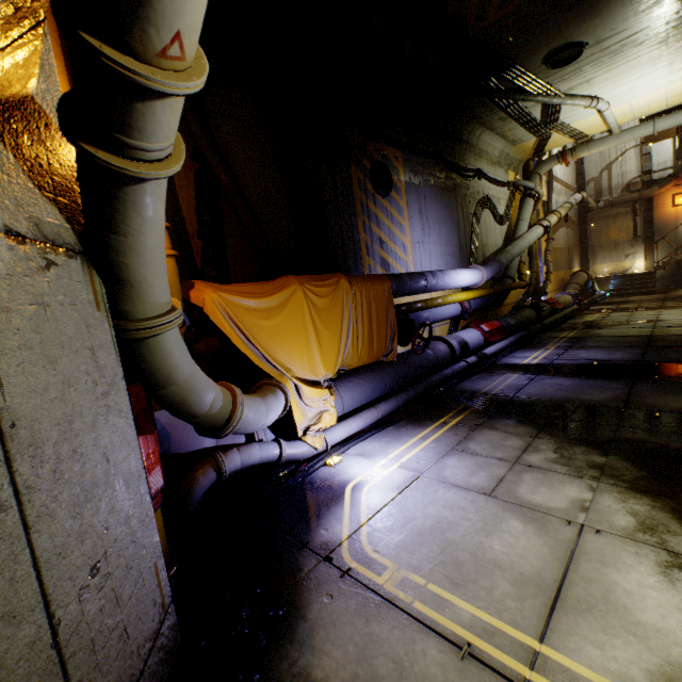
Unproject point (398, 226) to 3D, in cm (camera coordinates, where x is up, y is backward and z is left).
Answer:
(292, -869, -145)

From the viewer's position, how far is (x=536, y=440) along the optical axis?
4.25 meters

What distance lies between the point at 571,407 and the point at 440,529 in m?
3.44

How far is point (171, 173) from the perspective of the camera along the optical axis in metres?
1.54

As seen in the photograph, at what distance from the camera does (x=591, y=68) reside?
9.02 meters

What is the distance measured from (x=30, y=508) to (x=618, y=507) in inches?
155

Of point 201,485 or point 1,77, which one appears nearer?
point 1,77

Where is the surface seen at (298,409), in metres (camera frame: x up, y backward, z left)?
(-0.88, -4.35, 0.54)

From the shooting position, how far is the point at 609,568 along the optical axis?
2336 millimetres

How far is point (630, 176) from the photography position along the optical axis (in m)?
21.9

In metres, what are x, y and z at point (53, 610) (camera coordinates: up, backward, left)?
(-0.97, -1.23, 1.03)

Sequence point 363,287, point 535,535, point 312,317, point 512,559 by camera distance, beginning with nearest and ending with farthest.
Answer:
point 512,559 < point 535,535 < point 312,317 < point 363,287

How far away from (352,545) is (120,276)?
8.73 ft

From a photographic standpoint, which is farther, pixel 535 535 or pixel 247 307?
pixel 247 307

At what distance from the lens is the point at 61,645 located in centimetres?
124

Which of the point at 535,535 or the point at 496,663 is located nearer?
the point at 496,663

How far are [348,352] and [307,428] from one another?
5.40 feet

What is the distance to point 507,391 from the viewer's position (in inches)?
244

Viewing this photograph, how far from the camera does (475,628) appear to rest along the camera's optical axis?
206 cm

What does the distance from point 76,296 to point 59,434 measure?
652mm

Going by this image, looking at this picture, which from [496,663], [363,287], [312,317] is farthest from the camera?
[363,287]

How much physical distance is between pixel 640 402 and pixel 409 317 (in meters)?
4.13

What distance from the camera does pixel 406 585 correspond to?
2.42 meters
